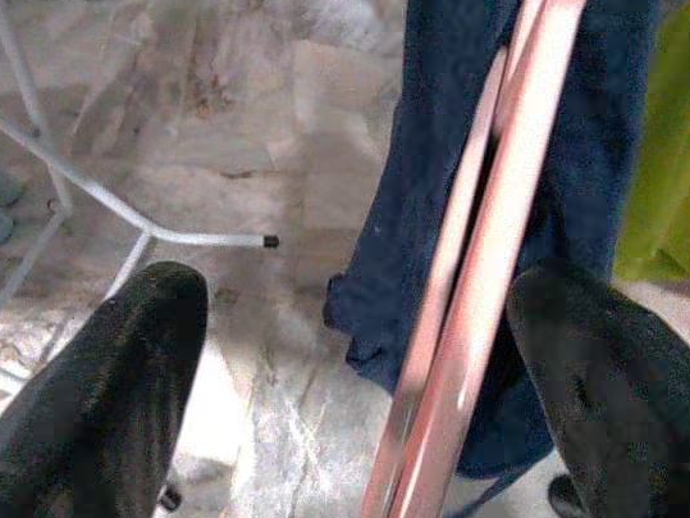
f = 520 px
Q1. how far away is pixel (493, 204) from the camera in this shot
Use inches.
A1. 3.9

Q2. So how far away from us is pixel (553, 36) in this picture (inches)?
A2. 4.4

Q3. I'd like the distance from the camera to pixel (257, 451). Use inches.
A3. 31.3

Q4. What distance is pixel (282, 391) from the camera at (inches)?
A4. 33.1

Q5. Of pixel (355, 42) and pixel (82, 244), which lies nearer to the camera?
A5. pixel (82, 244)

Q6. Given 30 inches, is pixel (273, 118) nearer the camera than that?
A6. No

Q7. Taking depth into account, what's the distance between pixel (553, 36) and pixel (282, 391) (inches)?
A7. 31.0

Q8. In three-dimensional space, how far apart are pixel (82, 244) and pixel (493, 204) (inches)?
A8. 43.2

